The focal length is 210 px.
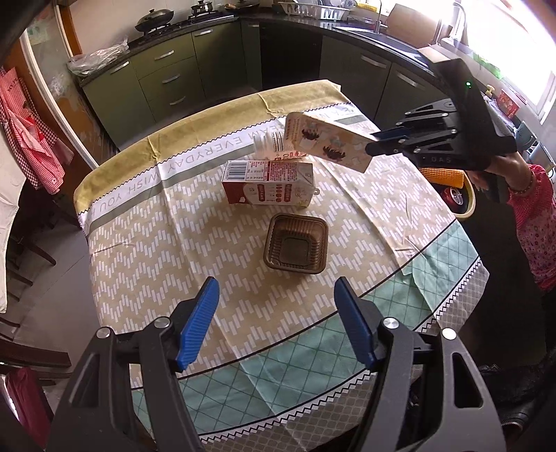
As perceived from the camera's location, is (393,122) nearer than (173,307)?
No

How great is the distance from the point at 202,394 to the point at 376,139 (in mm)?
359

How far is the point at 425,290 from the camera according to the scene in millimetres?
230

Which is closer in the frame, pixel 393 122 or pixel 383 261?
pixel 383 261

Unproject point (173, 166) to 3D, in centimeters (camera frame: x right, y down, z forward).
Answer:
(-17.7, -10.7, 33.1)

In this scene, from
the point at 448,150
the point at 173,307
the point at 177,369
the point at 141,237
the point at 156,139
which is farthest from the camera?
the point at 156,139

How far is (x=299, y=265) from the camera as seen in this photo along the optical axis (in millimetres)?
253

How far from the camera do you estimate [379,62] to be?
23.30 inches

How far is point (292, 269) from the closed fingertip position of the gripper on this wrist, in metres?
0.096

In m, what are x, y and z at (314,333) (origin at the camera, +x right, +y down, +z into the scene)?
(0.043, 0.119, 0.218)

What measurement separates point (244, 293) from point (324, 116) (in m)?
0.363

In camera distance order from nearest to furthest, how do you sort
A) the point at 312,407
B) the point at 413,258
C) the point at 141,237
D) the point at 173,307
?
the point at 312,407 < the point at 173,307 < the point at 413,258 < the point at 141,237

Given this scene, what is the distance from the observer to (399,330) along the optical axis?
6.9cm

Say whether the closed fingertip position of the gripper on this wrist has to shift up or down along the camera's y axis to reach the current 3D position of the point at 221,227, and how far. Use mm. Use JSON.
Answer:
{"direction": "up", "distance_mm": 36}

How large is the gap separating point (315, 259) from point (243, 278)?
0.089 m

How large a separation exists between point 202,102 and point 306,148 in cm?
172.9

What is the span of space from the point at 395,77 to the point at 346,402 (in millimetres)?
964

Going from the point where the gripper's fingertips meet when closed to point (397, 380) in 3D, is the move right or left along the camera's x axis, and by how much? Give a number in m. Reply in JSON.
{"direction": "right", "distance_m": 0.039}

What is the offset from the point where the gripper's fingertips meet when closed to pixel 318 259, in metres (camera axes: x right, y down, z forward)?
(0.050, 0.002, 0.116)

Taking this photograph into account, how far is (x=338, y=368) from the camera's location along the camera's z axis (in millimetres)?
197

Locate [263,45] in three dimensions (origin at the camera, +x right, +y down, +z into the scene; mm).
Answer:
(-88, -1256, 1070)

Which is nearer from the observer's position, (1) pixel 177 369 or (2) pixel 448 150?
(1) pixel 177 369

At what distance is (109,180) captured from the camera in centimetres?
31.9

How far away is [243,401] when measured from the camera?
181 millimetres

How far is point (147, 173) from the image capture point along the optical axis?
0.328 metres

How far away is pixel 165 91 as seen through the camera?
4.037 ft

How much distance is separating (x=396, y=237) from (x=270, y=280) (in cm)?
18.4
